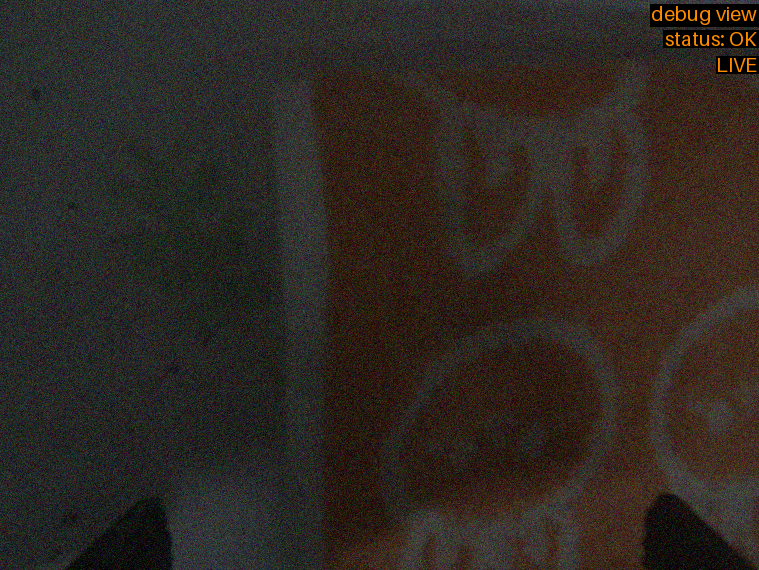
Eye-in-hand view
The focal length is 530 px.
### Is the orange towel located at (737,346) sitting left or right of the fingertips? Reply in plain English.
In the photo, the orange towel located at (737,346) is found to the right of the gripper.

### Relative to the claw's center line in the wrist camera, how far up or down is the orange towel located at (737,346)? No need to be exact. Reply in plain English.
According to the wrist camera, the orange towel located at (737,346) sits relative to the claw's center line at 19 millimeters up.

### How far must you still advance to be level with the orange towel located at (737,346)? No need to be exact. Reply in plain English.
To be level with the orange towel located at (737,346), the gripper must still advance 25 millimeters.

